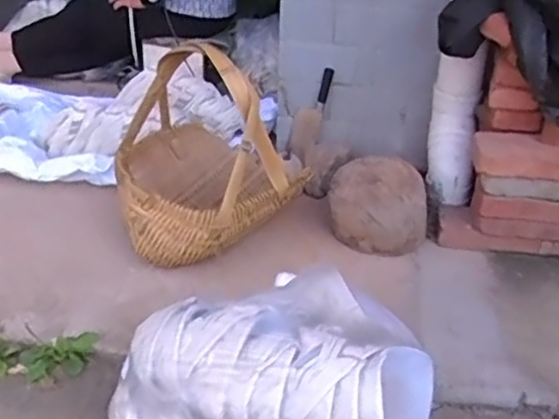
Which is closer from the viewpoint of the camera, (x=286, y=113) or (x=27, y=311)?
(x=27, y=311)

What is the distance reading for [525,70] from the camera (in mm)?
1324

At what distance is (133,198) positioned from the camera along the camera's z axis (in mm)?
1369

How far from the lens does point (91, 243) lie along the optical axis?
1467mm

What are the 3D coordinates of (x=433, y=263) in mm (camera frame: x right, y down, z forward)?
(351, 123, 1427)

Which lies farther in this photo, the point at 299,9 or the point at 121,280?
the point at 299,9

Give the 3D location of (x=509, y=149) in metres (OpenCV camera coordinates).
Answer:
(0.519, -0.136, 1.404)

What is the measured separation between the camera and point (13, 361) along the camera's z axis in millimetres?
1214

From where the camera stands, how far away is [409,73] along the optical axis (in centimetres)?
167.7

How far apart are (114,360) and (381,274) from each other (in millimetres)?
588

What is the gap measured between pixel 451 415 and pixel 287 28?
1.054 m

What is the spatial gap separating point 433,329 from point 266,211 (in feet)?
1.405

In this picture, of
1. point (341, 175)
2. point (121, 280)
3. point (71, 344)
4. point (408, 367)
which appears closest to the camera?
point (408, 367)

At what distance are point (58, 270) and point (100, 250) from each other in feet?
0.328

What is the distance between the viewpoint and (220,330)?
37.14 inches

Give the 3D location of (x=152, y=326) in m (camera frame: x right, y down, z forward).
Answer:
(-0.196, 0.181, 0.995)

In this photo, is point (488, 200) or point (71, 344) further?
point (488, 200)

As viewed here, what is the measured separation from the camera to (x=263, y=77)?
81.82 inches

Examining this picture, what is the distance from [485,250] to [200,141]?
761mm

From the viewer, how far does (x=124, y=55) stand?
7.321 ft

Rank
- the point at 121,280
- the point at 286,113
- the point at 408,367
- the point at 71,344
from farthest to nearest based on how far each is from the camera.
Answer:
the point at 286,113
the point at 121,280
the point at 71,344
the point at 408,367

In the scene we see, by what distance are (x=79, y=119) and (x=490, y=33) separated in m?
1.083

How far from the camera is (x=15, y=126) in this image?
1.852m
